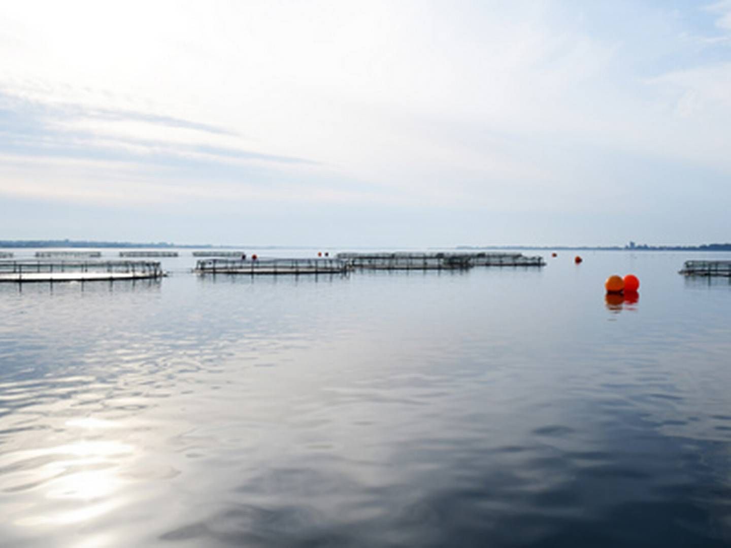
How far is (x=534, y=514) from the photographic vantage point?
28.3ft

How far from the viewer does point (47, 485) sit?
9609mm

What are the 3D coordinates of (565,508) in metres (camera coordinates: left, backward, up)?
(-2.95, -8.79, -3.46)

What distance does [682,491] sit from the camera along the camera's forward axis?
9.40 m

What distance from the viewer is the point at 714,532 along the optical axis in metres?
8.08

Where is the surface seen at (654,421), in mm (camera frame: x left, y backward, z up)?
(-6409, -13227, -3275)

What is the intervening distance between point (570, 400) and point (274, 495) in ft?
29.0

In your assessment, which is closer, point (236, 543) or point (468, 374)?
point (236, 543)

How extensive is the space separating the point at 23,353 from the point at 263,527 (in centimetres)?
1722

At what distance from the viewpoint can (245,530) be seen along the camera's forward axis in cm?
810

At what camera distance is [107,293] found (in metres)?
49.9

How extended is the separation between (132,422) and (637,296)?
48017mm

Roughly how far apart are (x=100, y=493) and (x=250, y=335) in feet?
56.3

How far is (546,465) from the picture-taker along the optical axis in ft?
34.4

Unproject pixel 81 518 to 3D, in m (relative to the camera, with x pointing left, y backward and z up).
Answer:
(4.05, -8.48, -3.49)

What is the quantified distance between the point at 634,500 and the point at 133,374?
14.3 metres

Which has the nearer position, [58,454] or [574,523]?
[574,523]

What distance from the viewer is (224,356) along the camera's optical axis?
21266 millimetres

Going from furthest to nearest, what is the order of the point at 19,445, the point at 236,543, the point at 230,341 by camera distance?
the point at 230,341 > the point at 19,445 > the point at 236,543

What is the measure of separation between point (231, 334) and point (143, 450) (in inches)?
620

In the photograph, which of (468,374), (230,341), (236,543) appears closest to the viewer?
(236,543)

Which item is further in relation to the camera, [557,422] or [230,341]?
[230,341]

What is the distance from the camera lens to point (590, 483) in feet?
31.8
